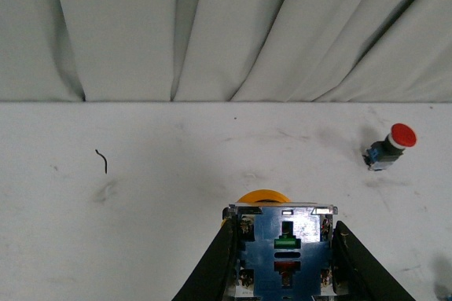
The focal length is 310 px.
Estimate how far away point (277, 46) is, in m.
0.344
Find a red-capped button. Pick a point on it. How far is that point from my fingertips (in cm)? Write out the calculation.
Where the fingertips would meet: at (279, 220), depth ≈ 10.2 cm
Red-capped button: at (404, 136), depth ≈ 41.9 cm
Forward = object depth − fingertip depth = 41.9 − 10.2 = 31.7 cm
Right of the fingertips ≈ 19.6 cm
Down from the fingertips ≈ -4.6 cm
Total distance = √(forward² + right² + down²) = √(31.7² + 19.6² + (-4.6)²) = 37.6 cm
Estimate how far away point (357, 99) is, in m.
0.525
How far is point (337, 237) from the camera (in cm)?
8.7
